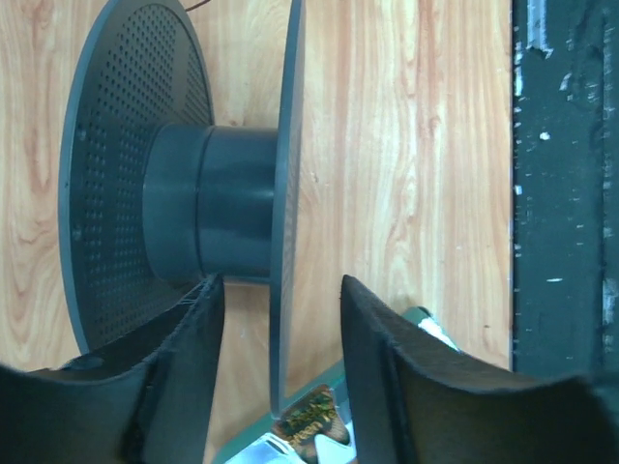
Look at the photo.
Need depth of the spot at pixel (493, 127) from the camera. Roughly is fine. approximately 32 cm
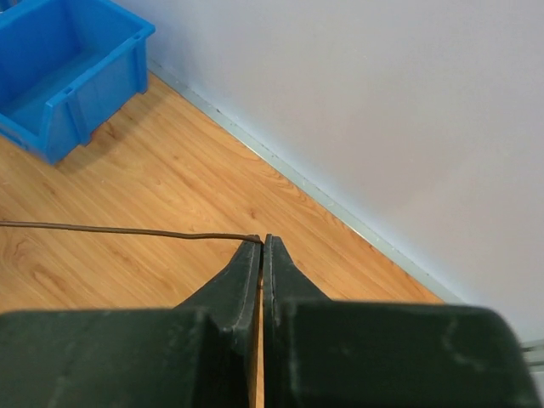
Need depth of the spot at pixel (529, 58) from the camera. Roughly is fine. approximately 32 cm
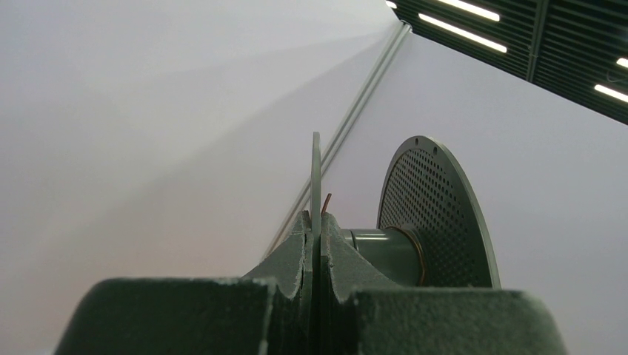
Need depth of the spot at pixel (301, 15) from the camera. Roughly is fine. approximately 61 cm
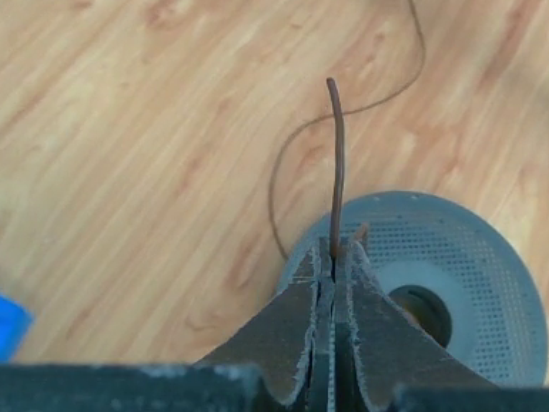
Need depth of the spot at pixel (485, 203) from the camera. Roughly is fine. approximately 54 cm
